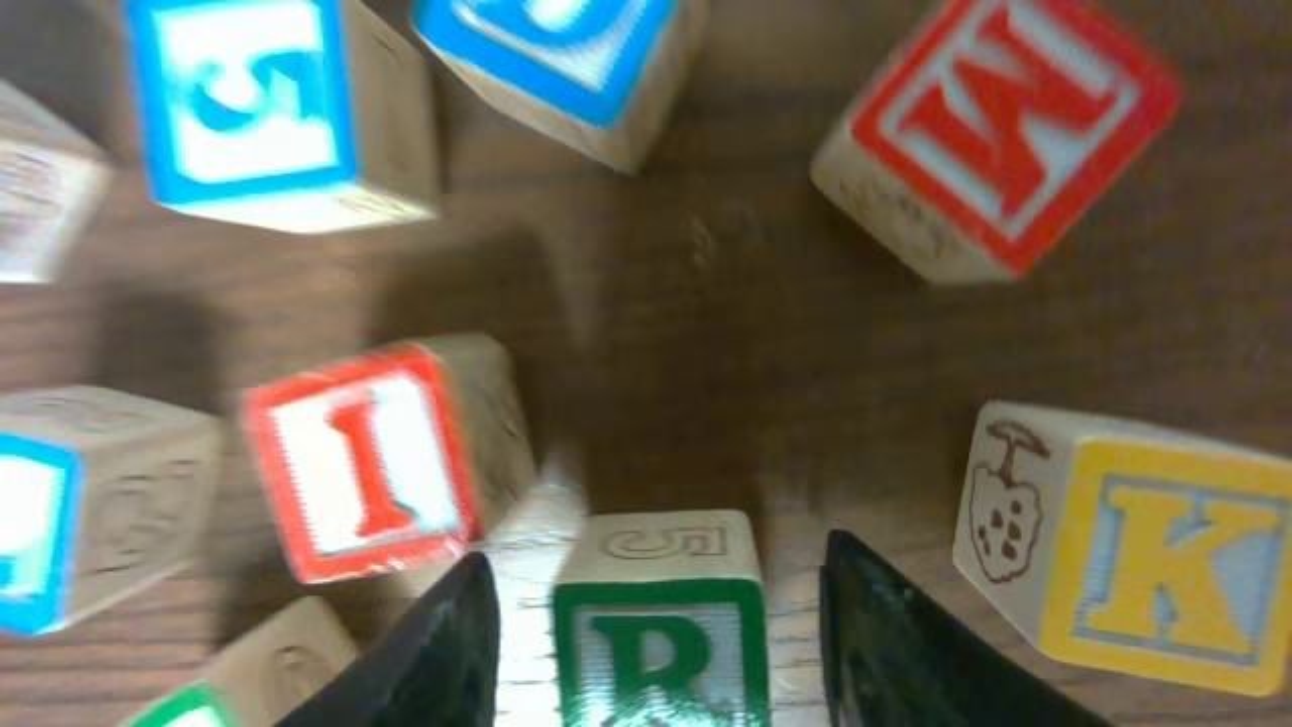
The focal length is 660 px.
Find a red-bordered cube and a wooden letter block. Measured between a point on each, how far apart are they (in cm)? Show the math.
Red-bordered cube: at (1012, 110), depth ≈ 8.0 cm
Wooden letter block: at (657, 598), depth ≈ 8.9 cm
Gap in the image plane ≈ 7.7 cm
Depth gap = 8.9 − 8.0 = 0.9 cm
Straight-line distance = √(gap in the image plane² + depth gap²) = √(7.7² + 0.9²) = 7.8 cm
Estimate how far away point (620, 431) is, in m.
0.119
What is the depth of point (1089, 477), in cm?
8.3
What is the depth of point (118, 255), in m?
0.127
